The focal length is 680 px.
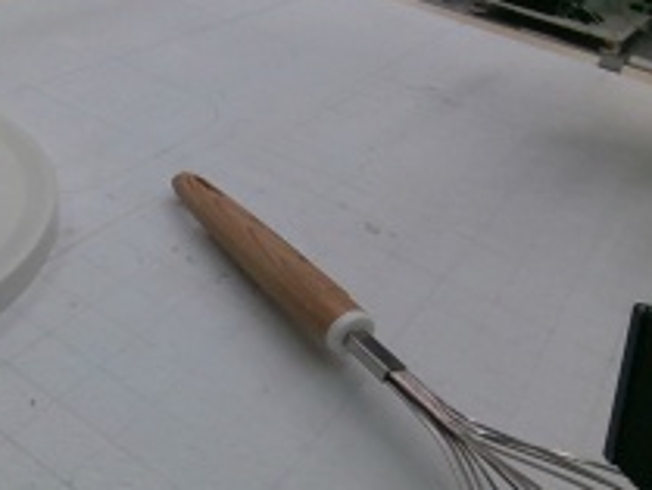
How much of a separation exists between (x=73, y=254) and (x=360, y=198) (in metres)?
0.151

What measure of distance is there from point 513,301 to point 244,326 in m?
0.122

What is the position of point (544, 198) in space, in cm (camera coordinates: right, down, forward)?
(11.7, -2.5, 39.6)

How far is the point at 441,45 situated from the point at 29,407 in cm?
49.0

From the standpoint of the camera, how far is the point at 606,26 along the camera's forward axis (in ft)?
11.652

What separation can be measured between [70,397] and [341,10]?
0.501 m

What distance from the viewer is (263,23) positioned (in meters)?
0.555

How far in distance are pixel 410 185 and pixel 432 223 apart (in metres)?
0.036

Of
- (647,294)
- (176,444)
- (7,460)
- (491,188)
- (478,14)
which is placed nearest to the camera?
(7,460)

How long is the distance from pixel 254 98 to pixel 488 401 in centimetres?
25.3

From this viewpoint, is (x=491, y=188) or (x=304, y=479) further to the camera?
(x=491, y=188)

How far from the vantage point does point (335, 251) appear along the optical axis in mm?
304

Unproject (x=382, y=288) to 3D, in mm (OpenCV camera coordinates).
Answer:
(22, 19, 290)

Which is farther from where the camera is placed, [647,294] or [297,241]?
[647,294]

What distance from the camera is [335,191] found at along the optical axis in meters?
0.349

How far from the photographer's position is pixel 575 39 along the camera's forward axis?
3481mm

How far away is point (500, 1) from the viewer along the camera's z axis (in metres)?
3.553

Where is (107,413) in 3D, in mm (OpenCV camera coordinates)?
(-67, 52, 199)

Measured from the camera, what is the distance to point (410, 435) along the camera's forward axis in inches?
8.85

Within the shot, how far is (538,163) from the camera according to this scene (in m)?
0.434

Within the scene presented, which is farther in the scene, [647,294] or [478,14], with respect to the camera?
[478,14]

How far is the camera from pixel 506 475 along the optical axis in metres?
0.216

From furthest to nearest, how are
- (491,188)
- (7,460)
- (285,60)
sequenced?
(285,60) > (491,188) > (7,460)
